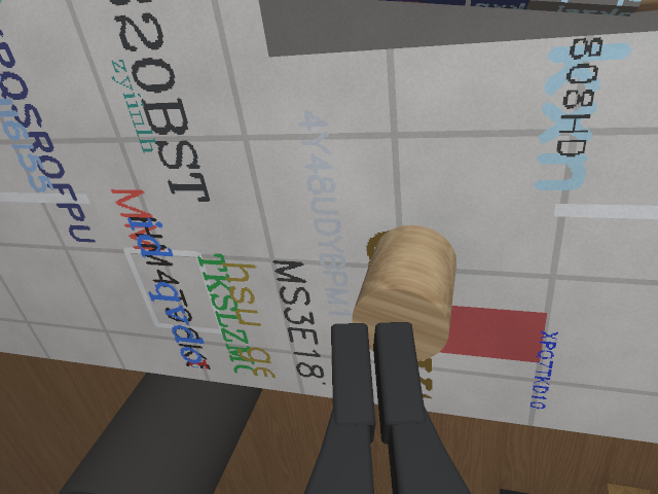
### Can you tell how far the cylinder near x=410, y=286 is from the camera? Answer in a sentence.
In this image, the depth of the cylinder near x=410, y=286 is roughly 5.3 inches.

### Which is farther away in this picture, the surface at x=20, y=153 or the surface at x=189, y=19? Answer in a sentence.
Between the surface at x=20, y=153 and the surface at x=189, y=19, the object deeper in the scene is the surface at x=20, y=153.

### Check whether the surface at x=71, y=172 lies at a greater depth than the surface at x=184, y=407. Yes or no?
No

